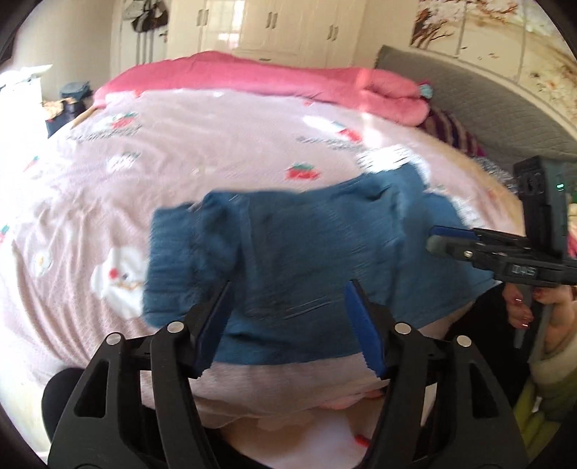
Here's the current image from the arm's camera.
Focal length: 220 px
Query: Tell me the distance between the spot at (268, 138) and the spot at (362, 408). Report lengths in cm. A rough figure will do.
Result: approx. 73 centimeters
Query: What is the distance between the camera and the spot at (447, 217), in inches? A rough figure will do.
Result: approx. 12 inches
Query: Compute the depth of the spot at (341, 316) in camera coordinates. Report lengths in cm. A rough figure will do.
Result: approx. 16 centimeters
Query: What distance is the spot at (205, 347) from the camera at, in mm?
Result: approx. 71 millimeters
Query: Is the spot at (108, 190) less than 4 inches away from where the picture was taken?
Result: no
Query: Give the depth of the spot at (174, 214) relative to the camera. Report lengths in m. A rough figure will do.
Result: approx. 0.15 meters
